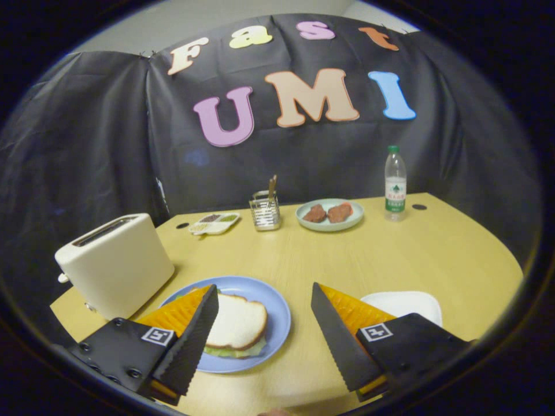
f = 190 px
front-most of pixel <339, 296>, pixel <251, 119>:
pixel <339, 296>
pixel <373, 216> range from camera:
54cm
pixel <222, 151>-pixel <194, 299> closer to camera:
pixel <194, 299>
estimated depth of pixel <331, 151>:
78cm
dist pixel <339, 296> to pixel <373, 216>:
49cm
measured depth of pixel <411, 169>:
70cm
